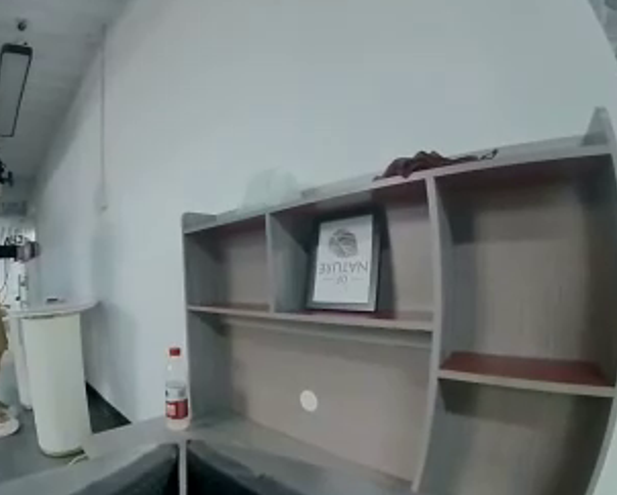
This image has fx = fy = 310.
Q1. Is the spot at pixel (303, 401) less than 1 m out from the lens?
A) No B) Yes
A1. B)

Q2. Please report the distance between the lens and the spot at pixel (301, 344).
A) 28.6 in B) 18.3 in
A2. A)

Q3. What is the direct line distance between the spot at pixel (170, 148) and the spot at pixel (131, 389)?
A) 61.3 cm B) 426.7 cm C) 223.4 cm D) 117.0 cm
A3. D)

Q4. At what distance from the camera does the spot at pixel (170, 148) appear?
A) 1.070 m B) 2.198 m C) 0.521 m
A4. A)

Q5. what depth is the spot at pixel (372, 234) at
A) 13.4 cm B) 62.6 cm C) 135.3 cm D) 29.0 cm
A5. B)

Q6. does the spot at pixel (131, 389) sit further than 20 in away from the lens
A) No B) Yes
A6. B)

